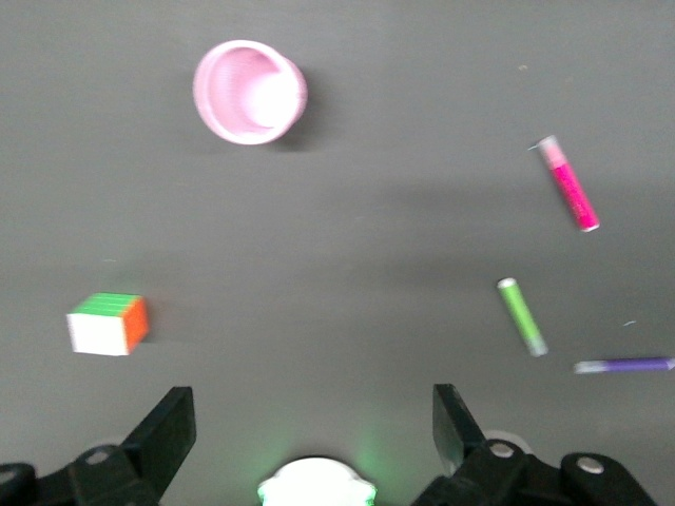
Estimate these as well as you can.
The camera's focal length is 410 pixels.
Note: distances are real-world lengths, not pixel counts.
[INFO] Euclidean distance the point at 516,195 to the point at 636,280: 21 centimetres
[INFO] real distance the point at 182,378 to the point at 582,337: 58 centimetres
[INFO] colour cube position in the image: 109,324
